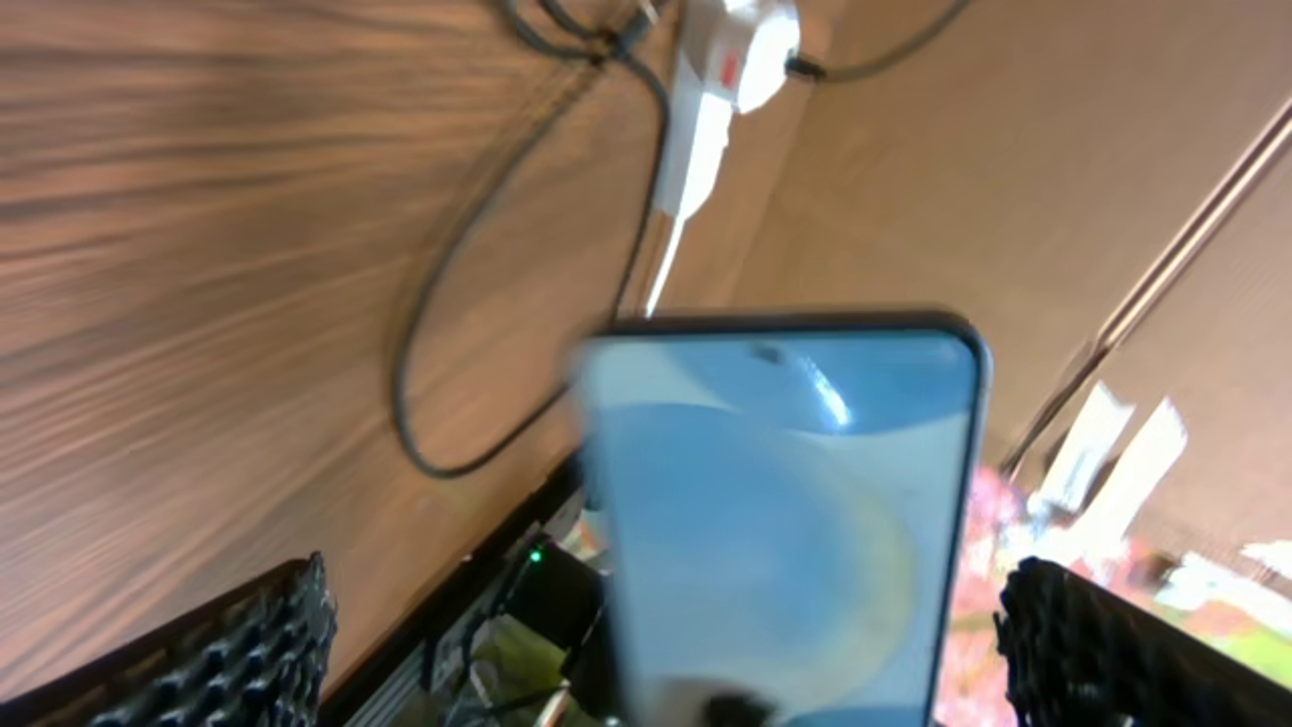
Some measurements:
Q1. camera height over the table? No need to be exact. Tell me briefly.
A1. It's 0.16 m up.

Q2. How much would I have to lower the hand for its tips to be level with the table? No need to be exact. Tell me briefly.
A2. The drop is 0.15 m.

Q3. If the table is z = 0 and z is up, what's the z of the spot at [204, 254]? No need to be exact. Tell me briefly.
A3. It's 0.00 m up.

